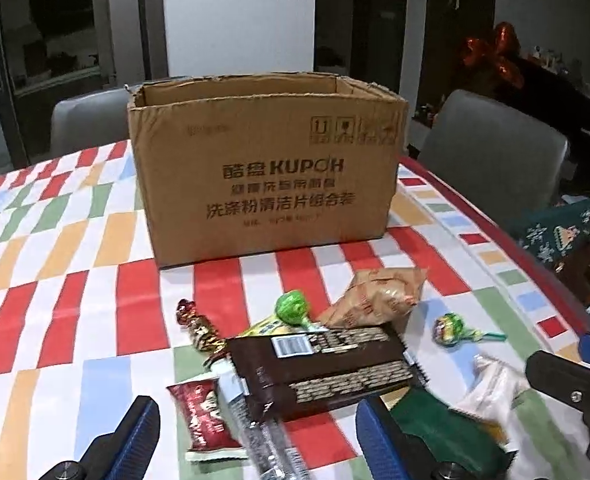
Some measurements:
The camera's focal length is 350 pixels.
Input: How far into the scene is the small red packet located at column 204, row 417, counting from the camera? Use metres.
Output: 0.176 metres
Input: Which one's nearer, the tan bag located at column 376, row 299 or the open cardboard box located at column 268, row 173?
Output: The tan bag
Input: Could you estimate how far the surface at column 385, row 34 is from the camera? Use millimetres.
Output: 2680 millimetres
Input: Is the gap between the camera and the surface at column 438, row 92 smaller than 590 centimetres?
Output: Yes
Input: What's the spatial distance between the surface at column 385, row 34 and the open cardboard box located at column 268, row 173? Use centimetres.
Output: 310.5 centimetres
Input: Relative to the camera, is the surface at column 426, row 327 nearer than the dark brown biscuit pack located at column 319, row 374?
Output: No
